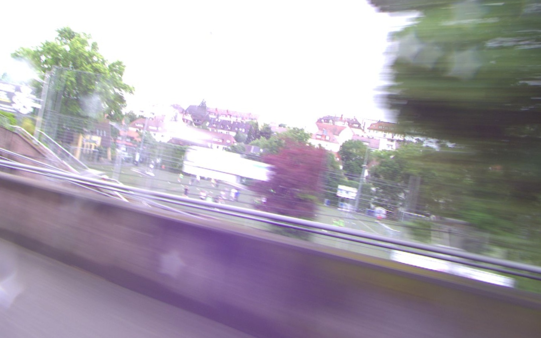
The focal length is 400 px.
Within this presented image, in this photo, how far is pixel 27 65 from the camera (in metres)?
52.8

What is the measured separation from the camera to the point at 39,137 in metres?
25.6

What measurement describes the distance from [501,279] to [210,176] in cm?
1539

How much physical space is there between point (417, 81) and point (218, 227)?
71.1 feet

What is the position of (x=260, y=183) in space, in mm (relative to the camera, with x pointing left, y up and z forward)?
(629, -759, 21855)

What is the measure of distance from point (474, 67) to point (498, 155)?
2018mm

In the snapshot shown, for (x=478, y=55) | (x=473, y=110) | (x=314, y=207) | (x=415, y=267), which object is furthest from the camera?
(x=314, y=207)

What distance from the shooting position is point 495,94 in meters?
3.20

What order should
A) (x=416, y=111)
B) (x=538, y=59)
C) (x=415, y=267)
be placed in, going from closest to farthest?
(x=538, y=59) < (x=416, y=111) < (x=415, y=267)

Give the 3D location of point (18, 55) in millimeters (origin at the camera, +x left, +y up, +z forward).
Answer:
(34755, 15075, 50901)

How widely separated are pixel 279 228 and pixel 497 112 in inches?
688

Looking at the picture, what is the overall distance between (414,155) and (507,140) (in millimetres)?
1150

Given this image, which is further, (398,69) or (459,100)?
(398,69)

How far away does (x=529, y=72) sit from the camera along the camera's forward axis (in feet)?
9.43

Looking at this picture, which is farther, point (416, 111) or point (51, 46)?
point (51, 46)

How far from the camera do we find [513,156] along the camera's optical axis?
12.0 ft

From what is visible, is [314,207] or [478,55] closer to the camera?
[478,55]

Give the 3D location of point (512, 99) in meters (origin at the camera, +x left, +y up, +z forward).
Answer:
(-2.31, 0.65, 4.05)

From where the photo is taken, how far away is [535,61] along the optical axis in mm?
2873

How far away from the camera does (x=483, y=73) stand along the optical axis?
2553mm

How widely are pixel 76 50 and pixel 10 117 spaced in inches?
1126

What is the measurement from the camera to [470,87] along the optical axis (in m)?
2.64

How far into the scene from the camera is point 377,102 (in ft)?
10.9
